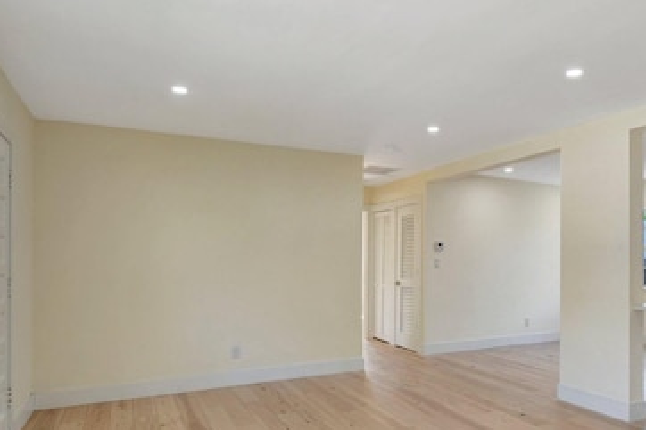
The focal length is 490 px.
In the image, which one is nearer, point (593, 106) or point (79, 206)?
point (593, 106)

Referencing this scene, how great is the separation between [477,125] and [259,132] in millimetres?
2134

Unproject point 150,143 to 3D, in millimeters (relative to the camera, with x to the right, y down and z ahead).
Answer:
(-1595, -671, 5250)

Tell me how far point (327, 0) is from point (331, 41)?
45 centimetres

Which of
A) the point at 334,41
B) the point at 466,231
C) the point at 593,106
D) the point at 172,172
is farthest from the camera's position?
the point at 466,231

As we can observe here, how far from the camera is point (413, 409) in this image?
4127 millimetres

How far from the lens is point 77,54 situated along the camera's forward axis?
134 inches

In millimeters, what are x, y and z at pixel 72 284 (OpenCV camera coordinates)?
(-2191, 655, 4942)

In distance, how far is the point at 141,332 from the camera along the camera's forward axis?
16.6 feet

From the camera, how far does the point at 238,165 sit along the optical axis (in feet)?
18.0

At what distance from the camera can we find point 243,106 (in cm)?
424

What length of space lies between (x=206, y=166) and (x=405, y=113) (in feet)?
7.46

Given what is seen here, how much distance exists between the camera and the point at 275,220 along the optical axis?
18.2ft

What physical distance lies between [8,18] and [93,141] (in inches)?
86.4

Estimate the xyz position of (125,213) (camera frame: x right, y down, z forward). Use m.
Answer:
(-1.79, 0.01, 5.12)

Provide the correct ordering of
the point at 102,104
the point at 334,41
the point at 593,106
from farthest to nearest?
the point at 102,104 → the point at 593,106 → the point at 334,41

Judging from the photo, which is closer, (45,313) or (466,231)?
(45,313)

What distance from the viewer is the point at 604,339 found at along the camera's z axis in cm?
372

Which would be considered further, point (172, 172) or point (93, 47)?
point (172, 172)

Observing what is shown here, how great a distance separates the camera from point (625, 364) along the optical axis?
11.5ft

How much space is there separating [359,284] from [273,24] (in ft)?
11.9

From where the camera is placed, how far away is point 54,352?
15.9ft

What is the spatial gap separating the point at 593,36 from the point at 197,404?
4303 millimetres
